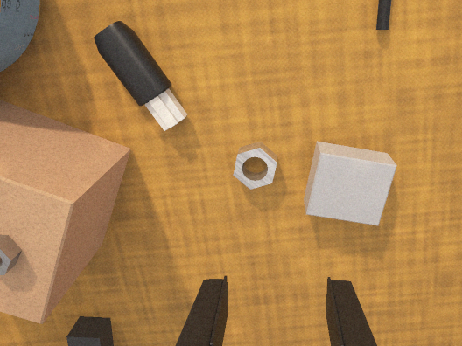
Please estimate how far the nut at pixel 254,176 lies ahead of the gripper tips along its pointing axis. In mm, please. 95 millimeters
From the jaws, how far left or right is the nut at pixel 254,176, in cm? left by 1.2 centimeters
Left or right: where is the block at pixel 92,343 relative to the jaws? left
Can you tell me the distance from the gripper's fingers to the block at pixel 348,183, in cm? 8.9 centimeters
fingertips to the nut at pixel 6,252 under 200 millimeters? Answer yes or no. yes
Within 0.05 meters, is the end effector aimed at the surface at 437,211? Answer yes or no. no
